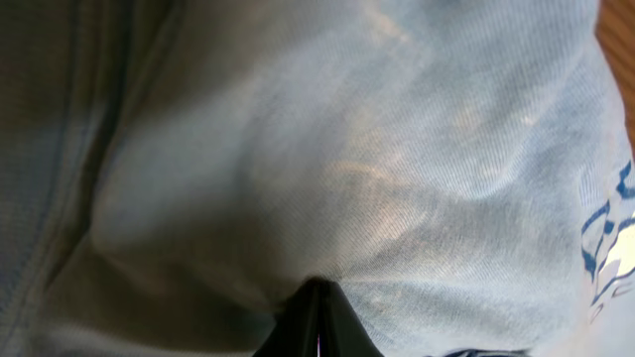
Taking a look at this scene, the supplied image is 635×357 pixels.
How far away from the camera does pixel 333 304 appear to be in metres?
0.07

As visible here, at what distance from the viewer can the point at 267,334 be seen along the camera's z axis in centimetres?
9.6
